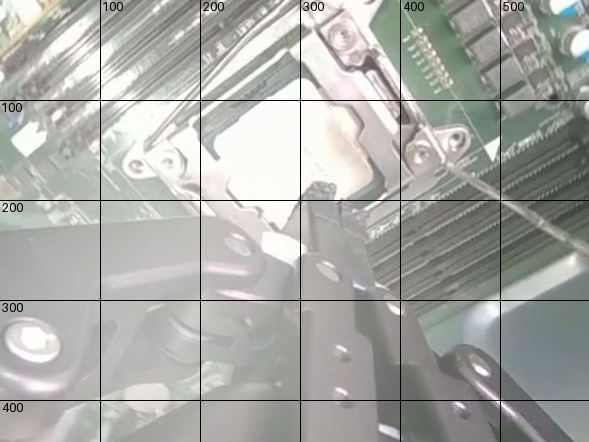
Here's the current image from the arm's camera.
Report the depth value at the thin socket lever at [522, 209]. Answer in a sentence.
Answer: The distance from the camera to the thin socket lever at [522, 209] comes out to 217 millimetres.
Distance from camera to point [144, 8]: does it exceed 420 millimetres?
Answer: No.
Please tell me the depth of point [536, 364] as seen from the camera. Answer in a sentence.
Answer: The camera is separated from point [536, 364] by 202 millimetres.
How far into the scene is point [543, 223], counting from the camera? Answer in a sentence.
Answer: In camera coordinates, point [543, 223] has a depth of 220 millimetres.
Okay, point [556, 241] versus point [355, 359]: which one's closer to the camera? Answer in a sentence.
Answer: Comparing point [556, 241] with point [355, 359], the nearer to the camera is point [355, 359].
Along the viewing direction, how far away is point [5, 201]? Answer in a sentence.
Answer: In camera coordinates, point [5, 201] has a depth of 218 millimetres.
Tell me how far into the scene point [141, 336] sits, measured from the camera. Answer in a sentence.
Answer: Looking through the camera, point [141, 336] is about 106 millimetres away.
